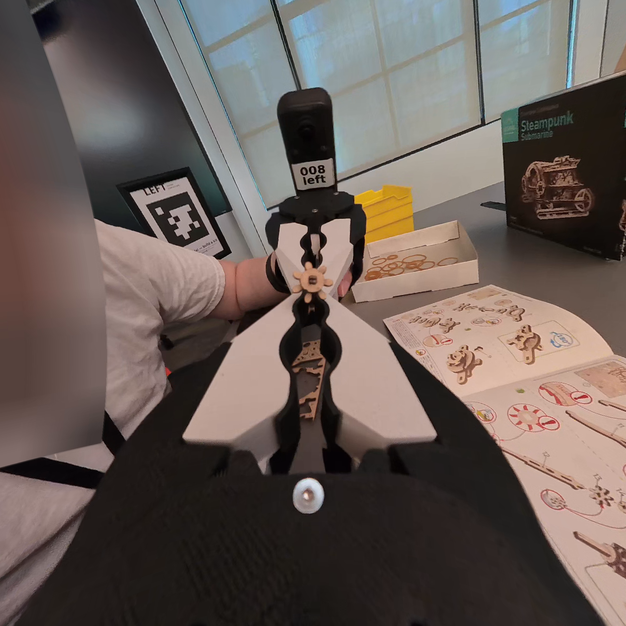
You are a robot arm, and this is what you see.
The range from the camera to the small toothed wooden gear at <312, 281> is five inches.
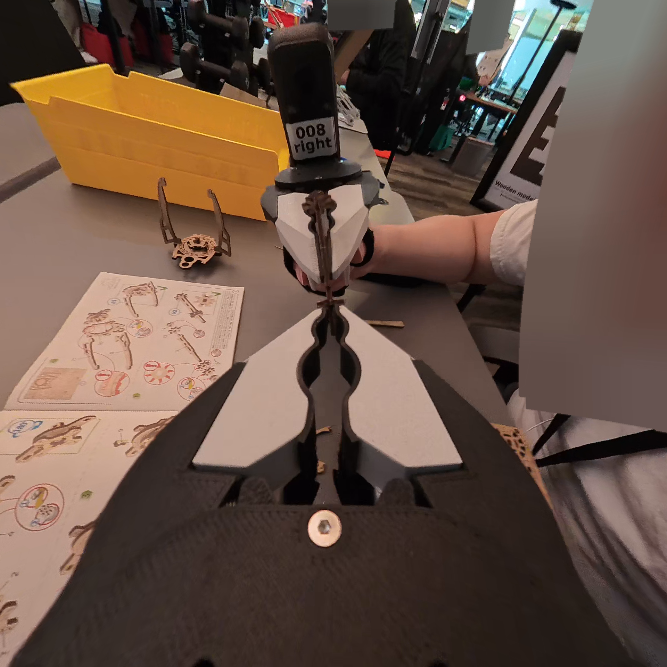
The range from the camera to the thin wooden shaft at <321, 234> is six inches.
